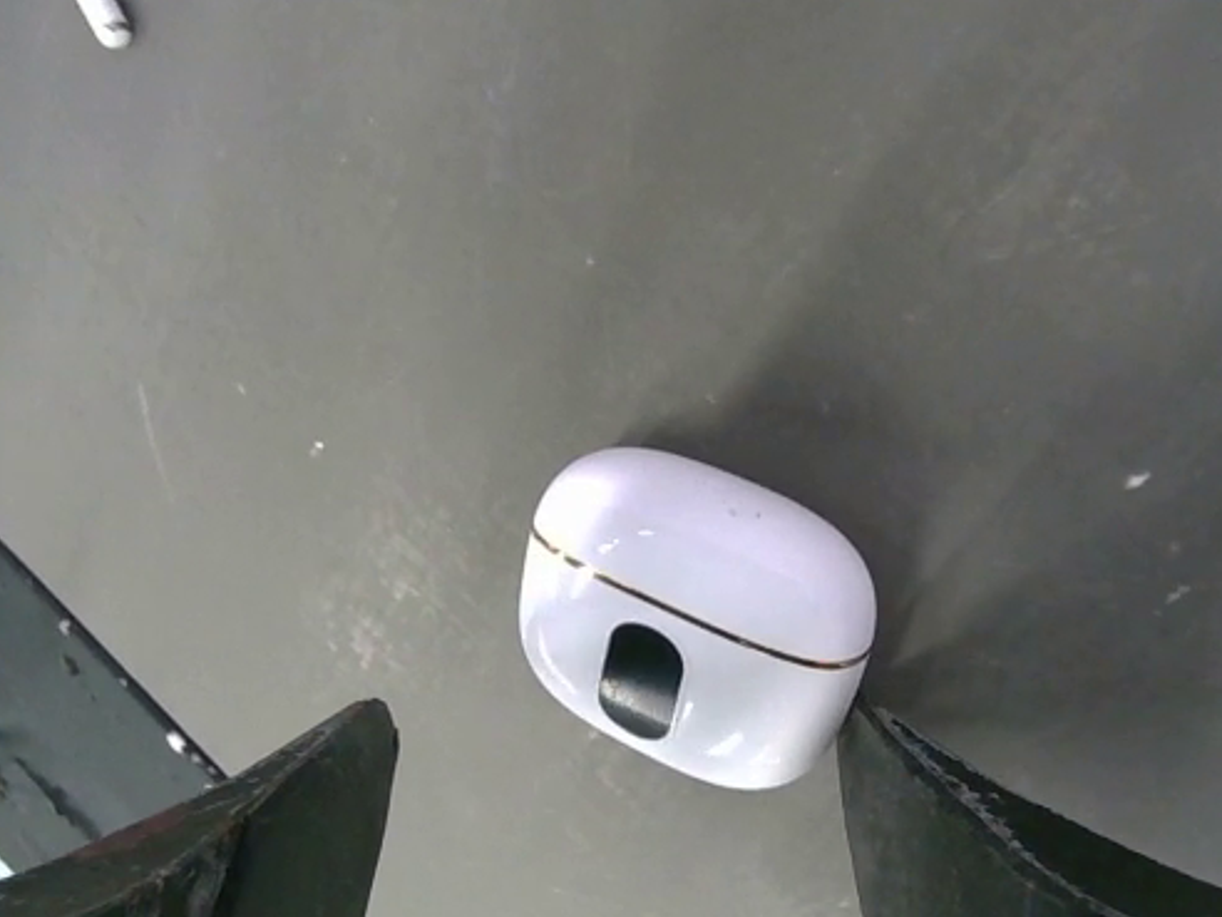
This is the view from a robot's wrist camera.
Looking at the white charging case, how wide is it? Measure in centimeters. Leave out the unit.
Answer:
5.0
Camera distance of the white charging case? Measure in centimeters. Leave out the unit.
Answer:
12.8
